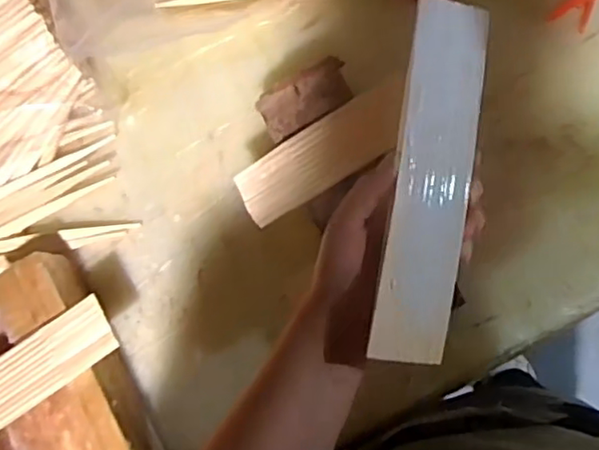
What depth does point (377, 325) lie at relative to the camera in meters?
0.385

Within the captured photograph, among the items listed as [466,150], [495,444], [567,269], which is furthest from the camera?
[567,269]

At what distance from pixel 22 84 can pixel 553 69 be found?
0.513 metres

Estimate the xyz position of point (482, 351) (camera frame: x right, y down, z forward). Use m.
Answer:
(0.165, 0.114, 0.542)

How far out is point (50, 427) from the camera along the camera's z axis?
0.611 meters

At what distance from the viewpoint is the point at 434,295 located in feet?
1.290

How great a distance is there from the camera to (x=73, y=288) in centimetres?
60.5

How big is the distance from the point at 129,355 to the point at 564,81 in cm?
48.9

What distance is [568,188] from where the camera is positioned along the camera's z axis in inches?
21.55

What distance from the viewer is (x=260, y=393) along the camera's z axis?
15.97 inches

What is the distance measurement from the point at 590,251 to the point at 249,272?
1.036 feet

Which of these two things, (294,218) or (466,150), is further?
(294,218)

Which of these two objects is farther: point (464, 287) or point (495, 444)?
point (464, 287)

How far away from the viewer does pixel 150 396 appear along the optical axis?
0.602 m

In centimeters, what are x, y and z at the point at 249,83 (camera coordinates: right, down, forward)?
(-4.9, -14.1, 63.2)

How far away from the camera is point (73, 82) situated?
0.634 metres

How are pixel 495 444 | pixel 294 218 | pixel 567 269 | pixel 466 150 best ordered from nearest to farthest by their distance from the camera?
pixel 495 444 → pixel 466 150 → pixel 567 269 → pixel 294 218

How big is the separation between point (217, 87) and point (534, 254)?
349 millimetres

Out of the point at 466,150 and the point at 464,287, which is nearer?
the point at 466,150

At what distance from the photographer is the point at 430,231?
0.392m

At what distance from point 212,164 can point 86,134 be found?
5.35 inches

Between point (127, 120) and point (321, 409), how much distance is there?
380mm

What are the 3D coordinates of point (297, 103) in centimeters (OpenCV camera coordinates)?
(-0.1, -10.8, 55.9)
